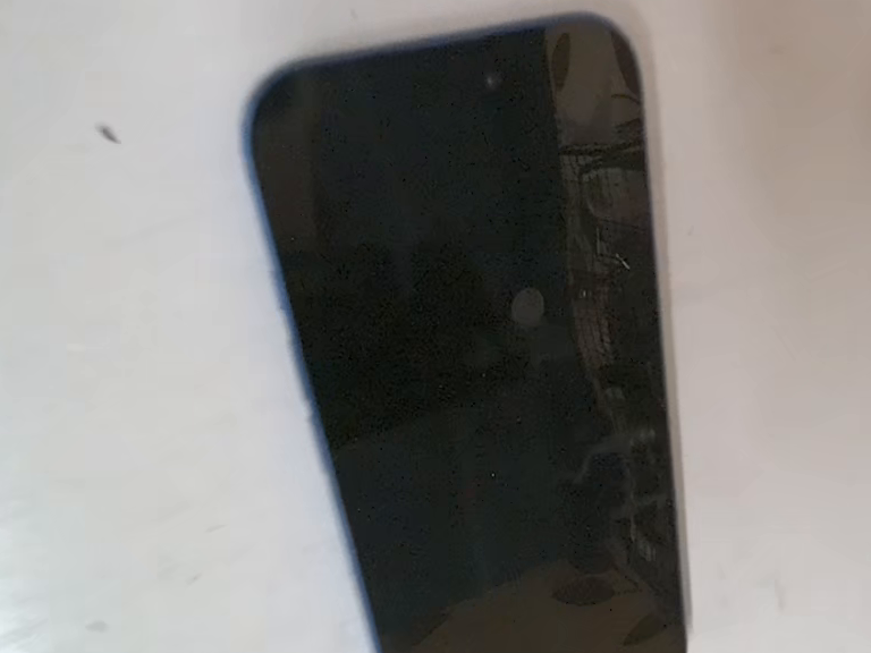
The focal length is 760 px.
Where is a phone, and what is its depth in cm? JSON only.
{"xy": [448, 161], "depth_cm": 13.5}
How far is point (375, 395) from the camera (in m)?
0.14
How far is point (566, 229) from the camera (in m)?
0.15
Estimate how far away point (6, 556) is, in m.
0.13
